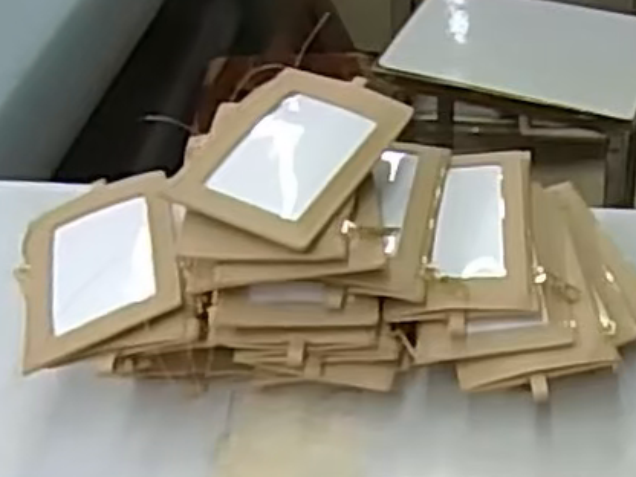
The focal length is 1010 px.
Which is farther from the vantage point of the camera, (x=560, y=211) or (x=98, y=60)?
(x=98, y=60)

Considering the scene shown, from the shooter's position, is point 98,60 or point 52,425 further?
point 98,60

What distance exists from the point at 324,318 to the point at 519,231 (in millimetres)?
105

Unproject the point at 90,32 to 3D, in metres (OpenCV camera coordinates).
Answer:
(-0.196, -0.182, 0.911)

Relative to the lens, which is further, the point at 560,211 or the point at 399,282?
the point at 560,211

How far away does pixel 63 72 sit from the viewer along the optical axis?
880 millimetres

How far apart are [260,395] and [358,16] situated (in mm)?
1387

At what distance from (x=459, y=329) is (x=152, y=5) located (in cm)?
69.1

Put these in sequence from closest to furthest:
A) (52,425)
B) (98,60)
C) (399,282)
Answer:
(399,282), (52,425), (98,60)

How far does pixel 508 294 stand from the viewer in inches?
18.50

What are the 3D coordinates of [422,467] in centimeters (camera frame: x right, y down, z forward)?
(5.0, 10.6, 47.9)

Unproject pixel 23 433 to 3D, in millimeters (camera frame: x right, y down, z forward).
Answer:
(-136, 90, 516)

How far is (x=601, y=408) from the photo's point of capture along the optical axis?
48.8 centimetres

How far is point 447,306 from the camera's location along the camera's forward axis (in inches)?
18.44

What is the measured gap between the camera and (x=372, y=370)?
0.477m

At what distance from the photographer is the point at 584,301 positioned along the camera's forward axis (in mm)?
475

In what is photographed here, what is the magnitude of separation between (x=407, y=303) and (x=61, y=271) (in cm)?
17.1

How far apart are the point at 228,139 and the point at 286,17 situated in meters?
1.219

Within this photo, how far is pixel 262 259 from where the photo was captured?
1.476 ft

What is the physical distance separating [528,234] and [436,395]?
9.2 centimetres

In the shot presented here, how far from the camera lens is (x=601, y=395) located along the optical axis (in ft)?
1.617

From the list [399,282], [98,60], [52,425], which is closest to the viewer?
[399,282]

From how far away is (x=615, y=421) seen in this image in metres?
0.483
